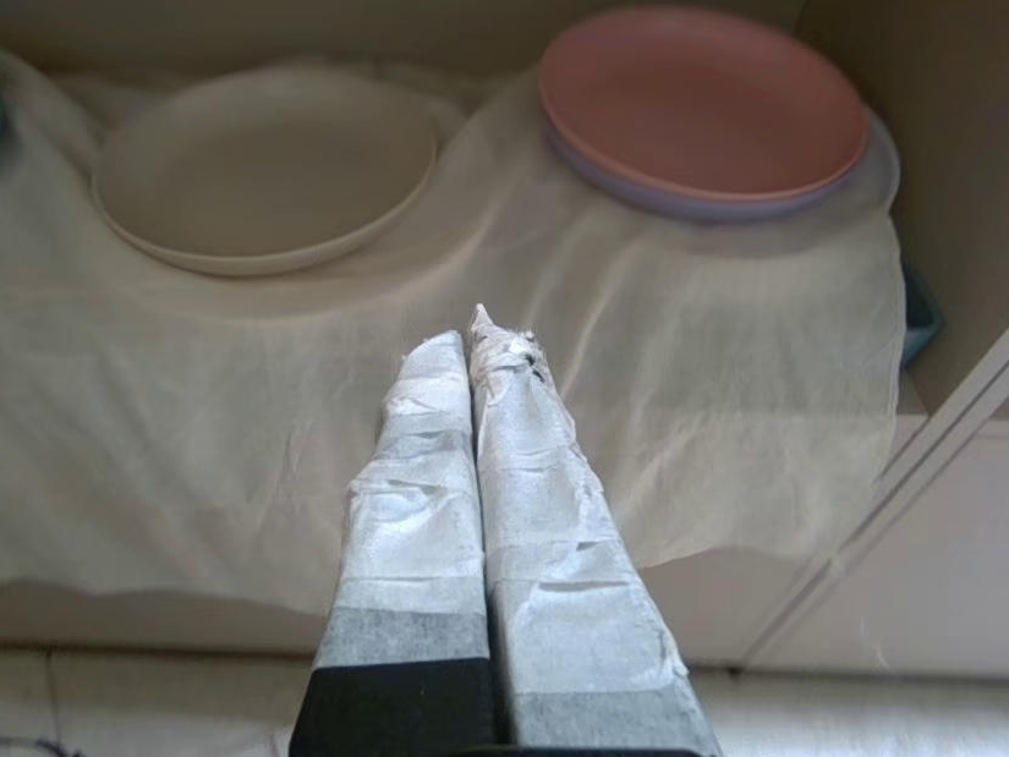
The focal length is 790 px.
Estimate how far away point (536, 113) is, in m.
0.499
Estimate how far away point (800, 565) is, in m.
0.597
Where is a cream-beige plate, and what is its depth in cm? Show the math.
Pixel: (264, 169)
Edges: (98, 208), (452, 132)
Size in the image = √((452 − 98)² + (208 − 132)²) = 362 px
Actual size ≈ 21.8 cm
Distance = focal length × actual size ÷ size in the image = 790 × 21.8 ÷ 362 = 47.6 cm
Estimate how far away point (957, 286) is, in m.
0.446
